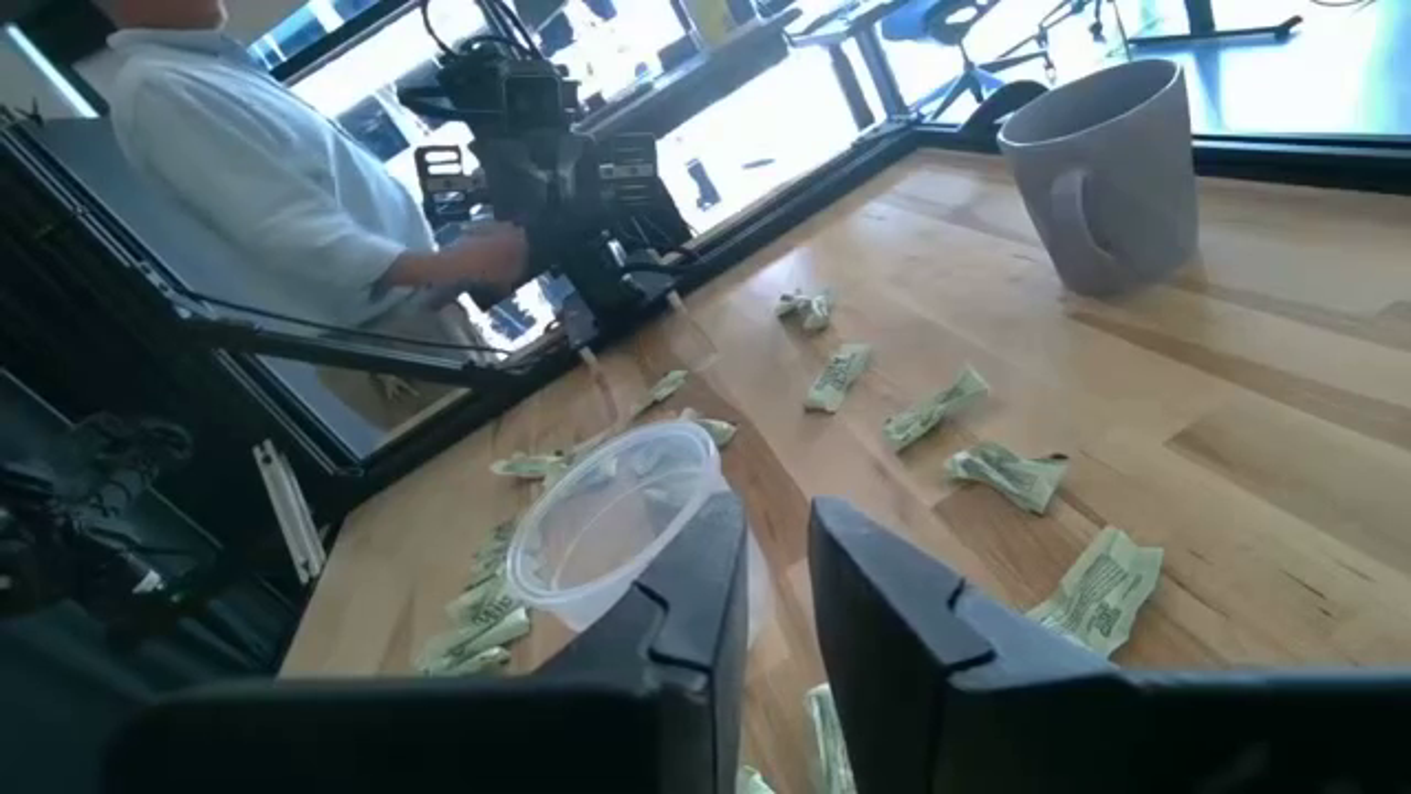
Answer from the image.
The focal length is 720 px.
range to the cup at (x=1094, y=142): 34 centimeters
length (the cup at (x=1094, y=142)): 12 centimeters
